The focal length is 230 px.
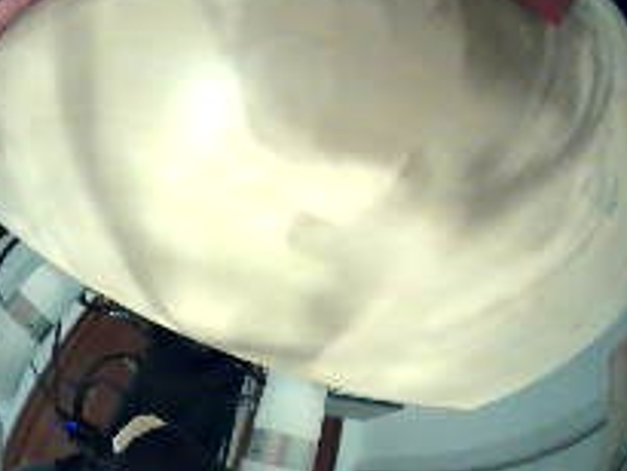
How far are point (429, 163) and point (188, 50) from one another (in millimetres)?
112

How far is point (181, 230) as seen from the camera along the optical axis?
0.136 metres

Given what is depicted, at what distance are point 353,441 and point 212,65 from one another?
1.764 m

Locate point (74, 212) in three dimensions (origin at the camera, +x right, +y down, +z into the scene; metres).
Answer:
(-0.213, -0.024, 0.138)

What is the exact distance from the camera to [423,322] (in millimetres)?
163

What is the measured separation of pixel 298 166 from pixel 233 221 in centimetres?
5.1

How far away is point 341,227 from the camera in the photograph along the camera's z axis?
120 mm

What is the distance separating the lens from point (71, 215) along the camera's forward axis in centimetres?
14.1

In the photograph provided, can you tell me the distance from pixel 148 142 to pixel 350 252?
12.6 centimetres

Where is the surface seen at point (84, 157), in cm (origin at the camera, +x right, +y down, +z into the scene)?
(-15.2, -5.7, 10.3)

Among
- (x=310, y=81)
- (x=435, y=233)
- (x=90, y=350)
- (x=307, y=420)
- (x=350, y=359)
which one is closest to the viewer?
(x=310, y=81)

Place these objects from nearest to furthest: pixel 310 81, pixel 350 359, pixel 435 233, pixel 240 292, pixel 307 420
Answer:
pixel 310 81, pixel 435 233, pixel 240 292, pixel 350 359, pixel 307 420

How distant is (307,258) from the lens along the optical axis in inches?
5.36

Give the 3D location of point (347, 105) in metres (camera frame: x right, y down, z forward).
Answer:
(0.014, -0.050, 0.083)

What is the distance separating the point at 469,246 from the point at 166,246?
19.6 cm

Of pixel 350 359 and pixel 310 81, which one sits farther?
pixel 350 359

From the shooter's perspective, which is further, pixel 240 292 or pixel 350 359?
pixel 350 359

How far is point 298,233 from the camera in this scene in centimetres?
12.6

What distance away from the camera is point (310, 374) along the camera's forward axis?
10.31 inches

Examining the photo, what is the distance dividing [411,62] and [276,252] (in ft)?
0.377

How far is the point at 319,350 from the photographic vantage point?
0.211 meters

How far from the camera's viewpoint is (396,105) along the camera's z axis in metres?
0.081

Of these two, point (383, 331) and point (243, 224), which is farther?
point (383, 331)
